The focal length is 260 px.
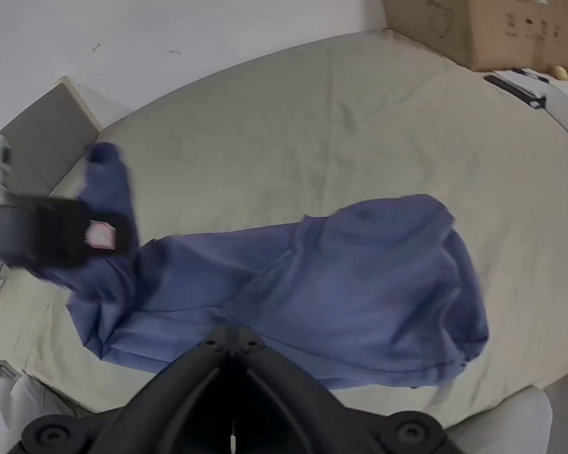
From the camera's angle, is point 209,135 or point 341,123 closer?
point 341,123

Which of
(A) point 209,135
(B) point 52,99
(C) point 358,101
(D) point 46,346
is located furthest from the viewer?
(B) point 52,99

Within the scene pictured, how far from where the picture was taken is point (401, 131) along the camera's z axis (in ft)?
1.23

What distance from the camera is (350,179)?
0.34 metres

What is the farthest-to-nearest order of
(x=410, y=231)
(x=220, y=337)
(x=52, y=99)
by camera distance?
1. (x=52, y=99)
2. (x=410, y=231)
3. (x=220, y=337)

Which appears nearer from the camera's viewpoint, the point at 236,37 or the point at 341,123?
the point at 341,123

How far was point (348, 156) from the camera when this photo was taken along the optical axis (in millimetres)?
369

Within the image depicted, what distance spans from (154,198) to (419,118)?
49.7 centimetres

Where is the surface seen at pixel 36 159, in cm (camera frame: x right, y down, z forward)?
(-96.1, -26.9, 67.8)

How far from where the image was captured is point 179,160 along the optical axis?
0.51 meters

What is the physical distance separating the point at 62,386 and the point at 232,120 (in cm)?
60.7

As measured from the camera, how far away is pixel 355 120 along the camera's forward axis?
1.394ft

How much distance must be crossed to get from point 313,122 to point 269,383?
1.499 ft

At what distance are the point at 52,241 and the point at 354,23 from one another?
121.6 centimetres

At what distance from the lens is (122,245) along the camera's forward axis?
0.18 metres

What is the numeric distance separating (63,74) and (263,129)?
48.67 inches

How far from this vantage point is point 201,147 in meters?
0.51

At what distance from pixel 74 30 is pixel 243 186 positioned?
1.24 metres

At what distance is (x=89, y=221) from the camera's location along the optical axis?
0.16 metres

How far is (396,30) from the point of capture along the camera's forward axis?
790 mm

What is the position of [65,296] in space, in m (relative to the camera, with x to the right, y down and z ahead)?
(-0.377, 0.129, 0.334)

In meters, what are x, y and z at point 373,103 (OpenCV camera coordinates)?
(0.180, -0.230, 0.449)

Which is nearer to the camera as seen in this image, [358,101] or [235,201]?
[235,201]
